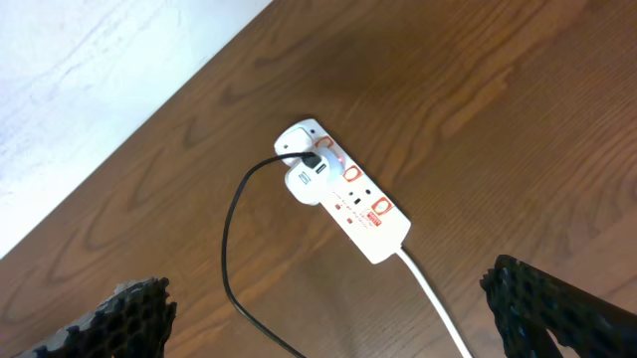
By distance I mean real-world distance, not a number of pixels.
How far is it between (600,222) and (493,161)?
0.122 m

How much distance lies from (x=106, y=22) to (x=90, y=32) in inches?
0.89

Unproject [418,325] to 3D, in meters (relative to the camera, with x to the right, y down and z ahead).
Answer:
(0.118, 0.170, 0.369)

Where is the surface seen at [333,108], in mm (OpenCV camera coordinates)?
(26, -97, 456)

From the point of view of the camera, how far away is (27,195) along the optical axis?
51.3 centimetres

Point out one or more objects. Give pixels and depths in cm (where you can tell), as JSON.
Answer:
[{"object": "white adapter", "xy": [306, 181], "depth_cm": 38.0}, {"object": "white cord", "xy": [429, 291]}, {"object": "socket", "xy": [354, 207], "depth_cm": 39.1}]

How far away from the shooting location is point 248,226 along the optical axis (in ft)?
1.488

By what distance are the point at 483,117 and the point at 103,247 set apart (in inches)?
23.37

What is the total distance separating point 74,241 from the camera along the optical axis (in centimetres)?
53.6

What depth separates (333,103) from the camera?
0.457m

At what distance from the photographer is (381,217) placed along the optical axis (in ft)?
1.247

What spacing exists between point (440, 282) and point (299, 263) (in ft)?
0.570

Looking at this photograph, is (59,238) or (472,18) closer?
(472,18)

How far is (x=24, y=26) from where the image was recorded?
1.164 ft

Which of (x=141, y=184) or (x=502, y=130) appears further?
(x=141, y=184)

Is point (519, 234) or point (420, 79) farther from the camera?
point (420, 79)

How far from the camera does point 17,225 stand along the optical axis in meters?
0.545

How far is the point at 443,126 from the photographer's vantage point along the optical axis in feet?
1.343
